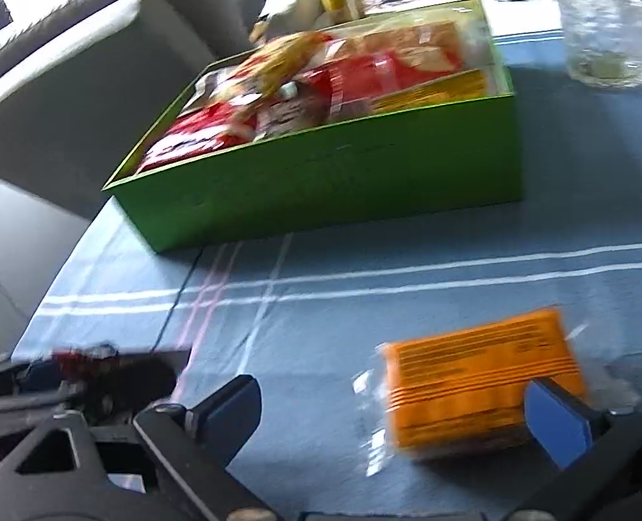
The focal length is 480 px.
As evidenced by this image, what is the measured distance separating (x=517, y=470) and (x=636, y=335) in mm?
79

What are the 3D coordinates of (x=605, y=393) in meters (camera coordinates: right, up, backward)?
(0.107, -0.052, -0.153)

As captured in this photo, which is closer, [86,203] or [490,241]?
[490,241]

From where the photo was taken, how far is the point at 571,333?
18.2 cm

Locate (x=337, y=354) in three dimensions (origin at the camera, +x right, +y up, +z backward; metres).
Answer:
(0.008, -0.045, -0.224)

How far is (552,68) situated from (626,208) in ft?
0.62

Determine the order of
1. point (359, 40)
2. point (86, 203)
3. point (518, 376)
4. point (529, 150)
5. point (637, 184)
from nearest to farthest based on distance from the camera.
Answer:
point (518, 376) < point (637, 184) < point (529, 150) < point (359, 40) < point (86, 203)

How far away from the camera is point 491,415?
142 mm

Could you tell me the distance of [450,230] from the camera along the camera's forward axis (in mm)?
255

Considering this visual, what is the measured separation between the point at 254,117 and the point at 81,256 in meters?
0.23

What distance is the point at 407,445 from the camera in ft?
0.49

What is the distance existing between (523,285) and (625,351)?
0.197ft

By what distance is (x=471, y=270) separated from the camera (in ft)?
0.75

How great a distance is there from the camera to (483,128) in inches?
8.81

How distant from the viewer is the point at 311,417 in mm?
205

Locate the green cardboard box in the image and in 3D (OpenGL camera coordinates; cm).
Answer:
(336,171), at (0.8, 4.9, -26.3)

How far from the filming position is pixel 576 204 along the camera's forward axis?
0.23 metres

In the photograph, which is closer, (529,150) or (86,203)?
(529,150)

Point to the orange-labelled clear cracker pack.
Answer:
[482, 381]
